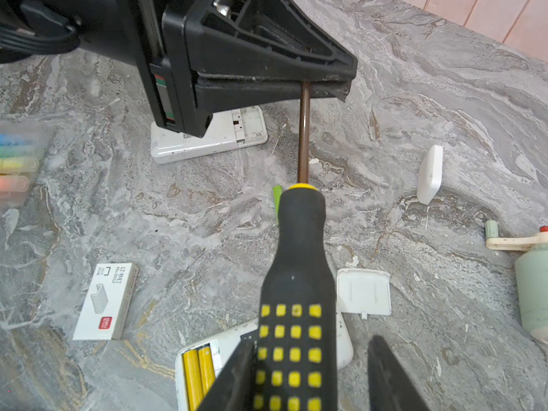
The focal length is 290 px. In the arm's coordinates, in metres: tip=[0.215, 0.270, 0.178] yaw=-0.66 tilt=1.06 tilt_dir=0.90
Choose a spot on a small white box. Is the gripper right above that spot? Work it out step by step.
Small white box: pixel (101, 319)
Spot straight below the gripper: (307, 353)
Gap right in the image ≈ -0.161 m
Gap up in the image ≈ 0.040 m
Image right, in the arm's axes = (cos(yaw), sin(yaw)) = (cos(-0.66), sin(-0.66)) = (0.790, -0.613)
Image up, in the arm's axes = (-sin(yaw), cos(yaw)) = (0.613, 0.790)
Move = gap right · image right + gap up · image up = -0.161 · (0.790, -0.613) + 0.040 · (0.613, 0.790) = (-0.103, 0.130) m
Goal = tip + move = (0.215, 0.270) + (-0.103, 0.130) = (0.112, 0.400) m
Distance to move = √((-0.103)² + 0.130²) = 0.166 m
Lined up (within 0.02 m)? 0.166 ≥ 0.02, so no
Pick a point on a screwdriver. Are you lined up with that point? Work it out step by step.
Screwdriver: pixel (294, 376)
Spot straight below the gripper: (307, 353)
Gap right in the image ≈ -0.004 m
Gap up in the image ≈ -0.007 m
Image right, in the arm's axes = (cos(yaw), sin(yaw)) = (cos(-0.66), sin(-0.66)) = (0.790, -0.613)
Image up, in the arm's axes = (-sin(yaw), cos(yaw)) = (0.613, 0.790)
Move = gap right · image right + gap up · image up = -0.004 · (0.790, -0.613) + (-0.007) · (0.613, 0.790) = (-0.007, -0.003) m
Goal = tip + move = (0.215, 0.270) + (-0.007, -0.003) = (0.208, 0.267) m
Distance to move = √((-0.007)² + (-0.003)²) = 0.008 m
Lined up (within 0.02 m)? 0.008 < 0.02, so yes
